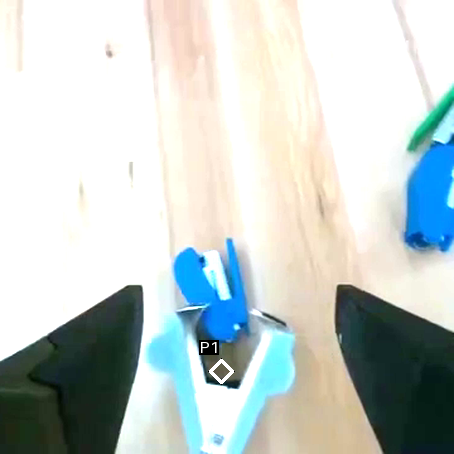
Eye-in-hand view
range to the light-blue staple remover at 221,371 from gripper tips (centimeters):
6
